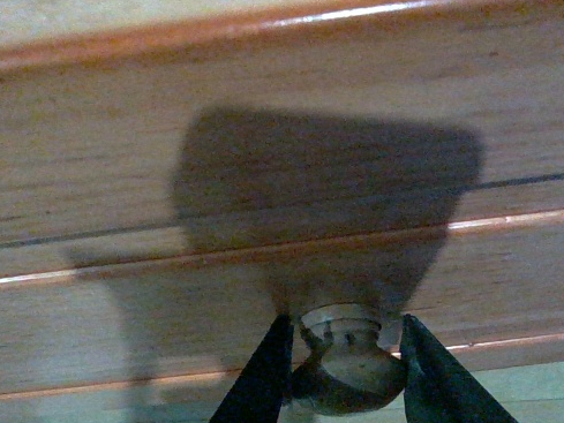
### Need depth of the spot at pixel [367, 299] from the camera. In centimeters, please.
9.1 centimeters

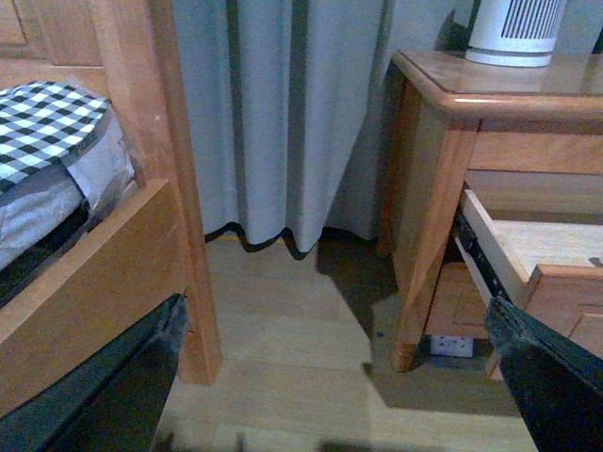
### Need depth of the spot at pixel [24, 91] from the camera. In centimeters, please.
36.6 centimeters

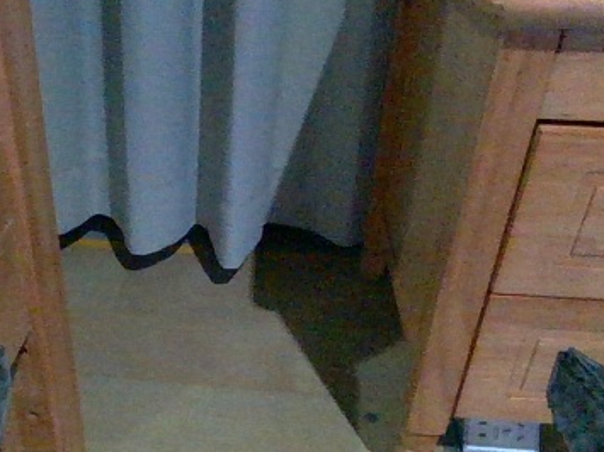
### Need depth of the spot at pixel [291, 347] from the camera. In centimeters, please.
85.1 centimeters

